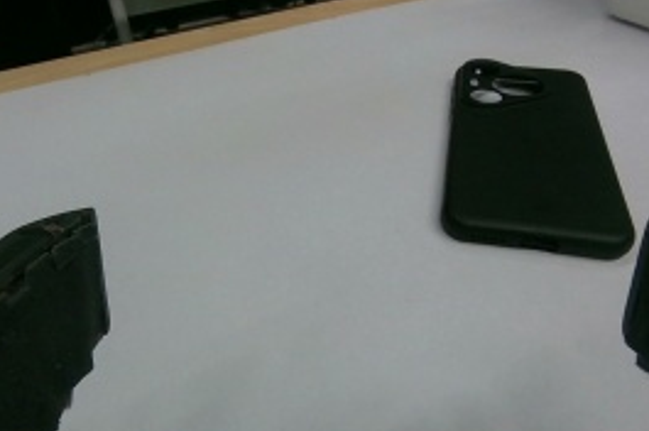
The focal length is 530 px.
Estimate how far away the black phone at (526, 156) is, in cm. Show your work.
Physical span ≈ 7.5 cm
Edges: (450, 147), (612, 168)
Span in the image = √((612 - 450)² + (168 - 147)²) = 163 px
Distance = focal length · physical span / span in the image = 530 · 7.5 / 163 = 24.4 cm
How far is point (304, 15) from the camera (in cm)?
50.8
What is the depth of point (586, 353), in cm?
18.1
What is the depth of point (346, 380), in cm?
17.7
